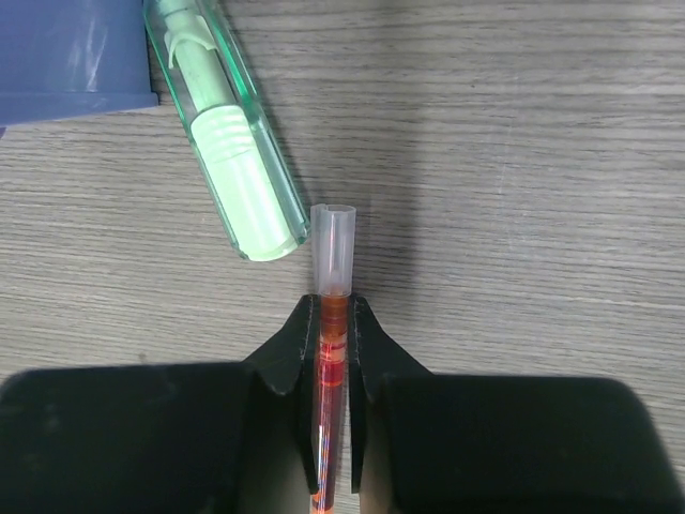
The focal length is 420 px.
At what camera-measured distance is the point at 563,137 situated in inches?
4.77

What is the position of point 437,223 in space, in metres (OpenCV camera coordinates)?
(0.030, -0.011, 0.137)

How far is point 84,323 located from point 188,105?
0.113m

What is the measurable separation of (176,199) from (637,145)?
14.7cm

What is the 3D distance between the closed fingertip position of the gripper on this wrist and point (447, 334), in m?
0.042

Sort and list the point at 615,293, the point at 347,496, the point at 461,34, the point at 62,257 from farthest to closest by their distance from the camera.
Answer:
the point at 347,496 → the point at 62,257 → the point at 615,293 → the point at 461,34

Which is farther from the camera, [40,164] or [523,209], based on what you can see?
[40,164]

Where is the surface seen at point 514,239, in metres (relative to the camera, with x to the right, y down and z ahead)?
(0.055, -0.006, 0.135)

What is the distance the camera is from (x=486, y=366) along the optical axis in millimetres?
155

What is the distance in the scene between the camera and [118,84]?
11.6 centimetres

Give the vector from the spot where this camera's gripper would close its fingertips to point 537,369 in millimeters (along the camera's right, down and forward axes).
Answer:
(73, 23, 2)

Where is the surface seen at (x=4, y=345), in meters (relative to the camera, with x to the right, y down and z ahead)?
(-0.156, 0.041, 0.190)

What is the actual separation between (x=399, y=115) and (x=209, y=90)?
0.056 metres

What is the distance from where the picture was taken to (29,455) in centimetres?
3.0

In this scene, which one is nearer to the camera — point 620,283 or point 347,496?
point 620,283

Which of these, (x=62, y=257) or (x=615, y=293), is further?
(x=62, y=257)

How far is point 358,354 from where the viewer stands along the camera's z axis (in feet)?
0.302

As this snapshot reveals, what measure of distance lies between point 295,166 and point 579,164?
0.285 ft

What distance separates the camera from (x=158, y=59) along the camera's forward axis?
123 mm

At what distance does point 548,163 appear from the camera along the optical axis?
0.409ft

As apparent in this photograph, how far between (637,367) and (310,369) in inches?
4.89

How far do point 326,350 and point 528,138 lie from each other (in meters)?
0.092

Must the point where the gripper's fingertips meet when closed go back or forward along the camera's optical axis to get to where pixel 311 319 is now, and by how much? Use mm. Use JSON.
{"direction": "back", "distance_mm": 31}

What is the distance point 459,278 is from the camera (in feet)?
0.469

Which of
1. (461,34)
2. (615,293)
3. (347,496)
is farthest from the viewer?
(347,496)

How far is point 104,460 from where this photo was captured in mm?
30

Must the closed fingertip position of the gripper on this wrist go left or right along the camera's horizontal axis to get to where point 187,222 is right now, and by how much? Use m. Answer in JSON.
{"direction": "left", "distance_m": 0.054}
